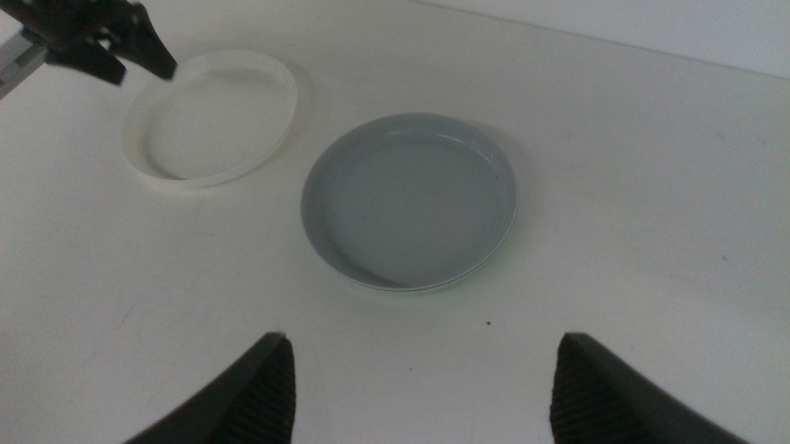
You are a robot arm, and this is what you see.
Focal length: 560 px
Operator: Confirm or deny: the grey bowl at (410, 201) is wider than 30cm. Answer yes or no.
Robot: No.
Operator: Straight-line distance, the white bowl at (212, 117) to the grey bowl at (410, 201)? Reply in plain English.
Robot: About 25.2cm, straight-line.
